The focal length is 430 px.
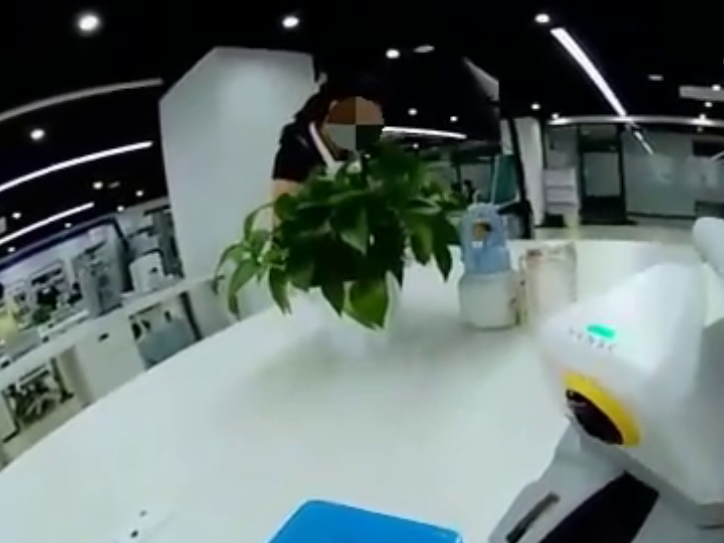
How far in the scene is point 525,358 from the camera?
541 millimetres

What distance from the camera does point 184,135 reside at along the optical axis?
3051 millimetres

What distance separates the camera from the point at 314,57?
3.37m

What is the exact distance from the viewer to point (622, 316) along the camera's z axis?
9.7cm

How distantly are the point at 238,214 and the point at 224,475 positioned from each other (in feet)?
8.83

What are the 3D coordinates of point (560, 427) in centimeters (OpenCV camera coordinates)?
(19.7, 15.2, 36.9)

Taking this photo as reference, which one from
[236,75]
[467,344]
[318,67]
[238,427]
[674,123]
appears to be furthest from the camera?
[674,123]

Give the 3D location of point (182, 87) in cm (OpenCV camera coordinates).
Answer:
(-146.4, -152.7, 294.6)

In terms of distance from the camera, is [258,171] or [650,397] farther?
[258,171]

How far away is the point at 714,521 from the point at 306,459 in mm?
401

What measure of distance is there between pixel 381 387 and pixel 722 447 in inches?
19.63

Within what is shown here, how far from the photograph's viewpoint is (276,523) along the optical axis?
32.4cm

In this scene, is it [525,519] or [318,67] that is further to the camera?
[318,67]

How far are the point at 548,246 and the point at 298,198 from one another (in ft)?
1.27

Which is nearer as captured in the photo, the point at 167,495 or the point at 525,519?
the point at 525,519

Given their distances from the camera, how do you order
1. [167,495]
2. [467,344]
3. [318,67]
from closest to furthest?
[167,495] < [467,344] < [318,67]

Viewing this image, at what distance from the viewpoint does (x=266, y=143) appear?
2999mm

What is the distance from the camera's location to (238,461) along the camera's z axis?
0.45 meters

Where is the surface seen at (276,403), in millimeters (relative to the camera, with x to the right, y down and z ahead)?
(-126, 180, 577)

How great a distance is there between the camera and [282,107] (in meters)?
3.08

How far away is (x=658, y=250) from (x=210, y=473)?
1.34 metres

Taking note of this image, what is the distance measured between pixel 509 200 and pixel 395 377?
1.55 m

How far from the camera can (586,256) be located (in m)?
1.14
